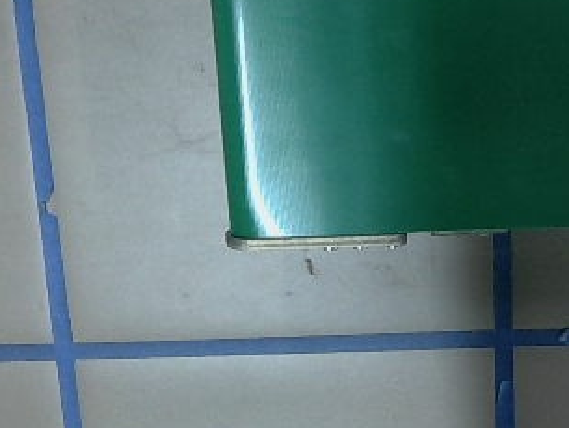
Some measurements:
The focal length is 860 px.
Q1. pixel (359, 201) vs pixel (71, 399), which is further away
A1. pixel (71, 399)

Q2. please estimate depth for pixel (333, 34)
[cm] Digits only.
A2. 36.0

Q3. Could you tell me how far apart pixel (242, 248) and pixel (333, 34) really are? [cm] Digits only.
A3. 10.3

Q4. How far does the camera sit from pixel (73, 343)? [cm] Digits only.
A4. 49.5

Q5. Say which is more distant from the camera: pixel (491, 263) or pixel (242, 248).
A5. pixel (491, 263)

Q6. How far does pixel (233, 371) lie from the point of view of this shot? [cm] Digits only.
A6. 48.7

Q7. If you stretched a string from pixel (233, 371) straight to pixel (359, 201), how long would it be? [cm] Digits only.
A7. 15.6

